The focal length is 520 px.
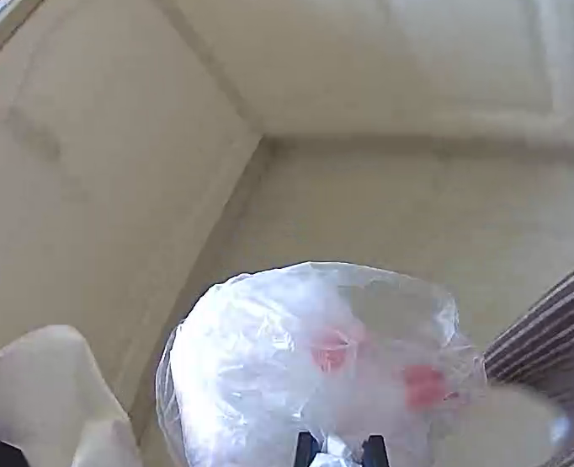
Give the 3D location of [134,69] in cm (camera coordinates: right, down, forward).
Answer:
(-31.1, -33.9, 99.1)

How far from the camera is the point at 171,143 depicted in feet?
3.598

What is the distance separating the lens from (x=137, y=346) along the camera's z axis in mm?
1060

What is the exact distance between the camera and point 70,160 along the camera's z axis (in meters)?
0.894

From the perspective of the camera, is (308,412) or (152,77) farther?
(152,77)

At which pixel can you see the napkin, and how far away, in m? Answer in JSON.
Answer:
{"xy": [43, 410], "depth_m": 0.150}

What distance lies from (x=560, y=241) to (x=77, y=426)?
0.950 m

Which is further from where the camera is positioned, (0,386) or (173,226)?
(173,226)

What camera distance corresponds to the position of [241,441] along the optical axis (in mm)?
132

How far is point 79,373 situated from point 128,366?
95.2cm

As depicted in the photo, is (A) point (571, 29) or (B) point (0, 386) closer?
(B) point (0, 386)

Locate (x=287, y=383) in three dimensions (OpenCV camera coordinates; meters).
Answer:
(0.000, 0.038, 0.129)

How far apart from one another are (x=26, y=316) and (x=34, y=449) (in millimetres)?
792

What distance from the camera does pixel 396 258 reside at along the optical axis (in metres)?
1.046

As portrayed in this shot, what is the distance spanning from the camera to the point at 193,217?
1.176 metres

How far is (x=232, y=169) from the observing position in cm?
127.0

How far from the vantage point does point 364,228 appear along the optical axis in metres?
1.129

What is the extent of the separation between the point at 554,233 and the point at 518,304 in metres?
0.170
